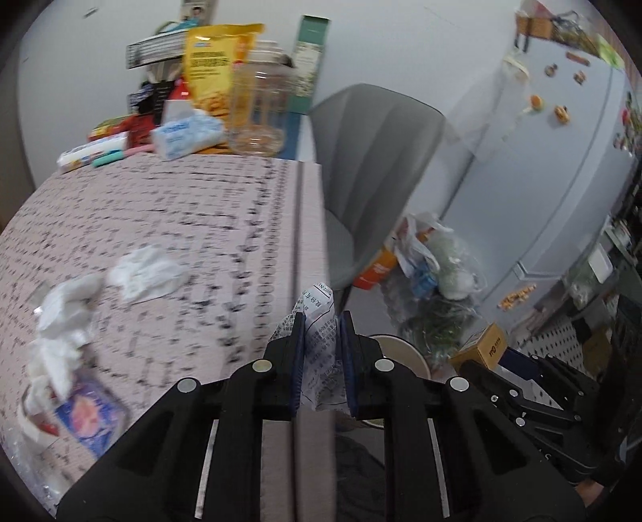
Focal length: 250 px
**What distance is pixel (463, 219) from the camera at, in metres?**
roughly 0.970 metres

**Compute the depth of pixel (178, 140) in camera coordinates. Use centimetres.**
roughly 36.2 centimetres

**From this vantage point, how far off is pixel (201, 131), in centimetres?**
roughly 39.8 centimetres

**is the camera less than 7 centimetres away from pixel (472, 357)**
nope

